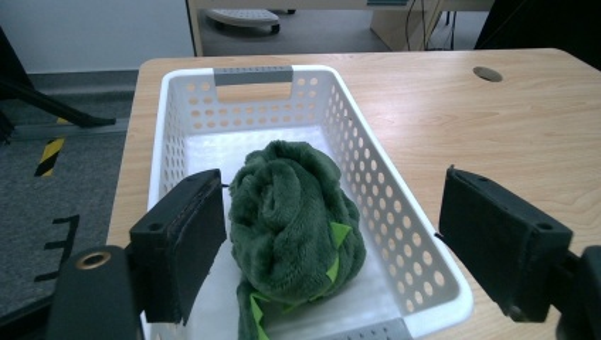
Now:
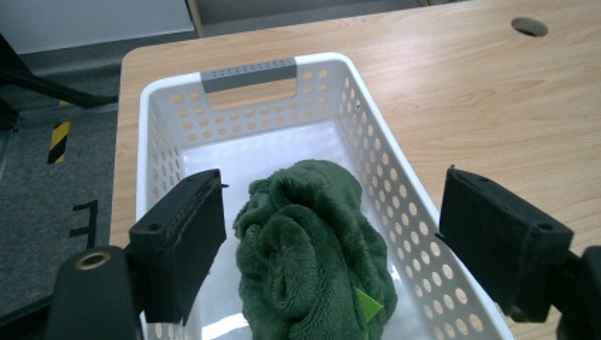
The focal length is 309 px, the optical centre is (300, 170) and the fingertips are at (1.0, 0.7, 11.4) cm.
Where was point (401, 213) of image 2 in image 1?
[379, 198]
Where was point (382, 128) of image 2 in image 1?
[364, 126]
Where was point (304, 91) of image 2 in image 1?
[296, 95]
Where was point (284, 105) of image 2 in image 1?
[279, 106]
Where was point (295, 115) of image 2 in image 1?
[288, 116]
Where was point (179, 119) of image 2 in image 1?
[189, 107]
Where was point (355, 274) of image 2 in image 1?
[330, 213]
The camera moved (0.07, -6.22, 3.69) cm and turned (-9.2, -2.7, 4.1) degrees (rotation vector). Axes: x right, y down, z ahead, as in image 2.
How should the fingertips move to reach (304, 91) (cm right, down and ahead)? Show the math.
Same point in image 1: (296, 95)
Lens distortion: small
With the camera's turn undone = (296, 95) rotated by (9.2, 2.7, -4.1) degrees = (303, 40)
Disparity in y = 40 - 91 = -51 px
Pixels from centre = 40 - 170 = -130 px
Depth = (focal length * move down - pixels from centre * move ahead) / disparity = (309 * (-6.22) - (-130) * 3.69) / (-51) = (-1921.98 - (-479.7)) / (-51) = -1442.28 / (-51) = 28.3 cm
Right of the camera = (x - centre x) * depth / focal length = (304 - 300) * 28.3 / 309 = 0.4 cm
Down from the camera = (y - centre y) * depth / focal length = (91 - 170) * 28.3 / 309 = -7.2 cm
Offset = (right, down, depth) - fingertips = (0.4, -7.2, 28.3) - (1.0, 0.7, 11.4) = (-0.6, -7.9, 16.9) cm
Would the fingertips close on that exact spot? no
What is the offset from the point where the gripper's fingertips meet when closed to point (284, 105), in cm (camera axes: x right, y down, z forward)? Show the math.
Same point in image 1: (279, 106)
Lens distortion: small
With the camera's turn undone = (279, 106) rotated by (9.2, 2.7, -4.1) degrees = (286, 54)
Disparity in y = 54 - 105 = -51 px
Pixels from centre = 54 - 170 = -116 px
Depth = (focal length * move down - pixels from centre * move ahead) / disparity = (309 * (-6.22) - (-116) * 3.69) / (-51) = (-1921.98 - (-428.04)) / (-51) = -1493.94 / (-51) = 29.3 cm
Right of the camera = (x - centre x) * depth / focal length = (284 - 300) * 29.3 / 309 = -1.5 cm
Down from the camera = (y - centre y) * depth / focal length = (105 - 170) * 29.3 / 309 = -6.2 cm
Offset = (right, down, depth) - fingertips = (-1.5, -6.2, 29.3) - (1.0, 0.7, 11.4) = (-2.5, -6.9, 17.9) cm
Would the fingertips close on that exact spot? no
